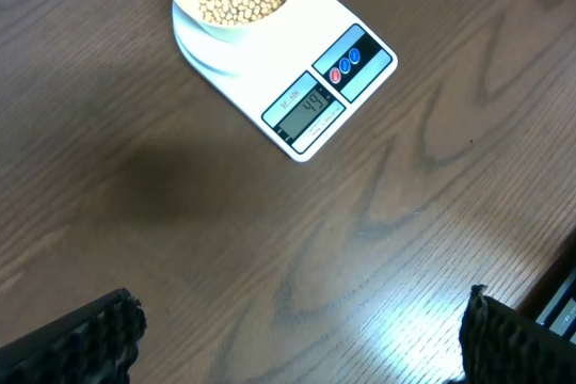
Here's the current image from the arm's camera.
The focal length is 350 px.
the white scale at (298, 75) above/below tool axis (wrist cam): Up by 2.5 cm
the white scale forward distance from tips along the gripper's pointing direction: 28.8 cm
the white scale horizontal offset from tool tip: Left by 0.7 cm
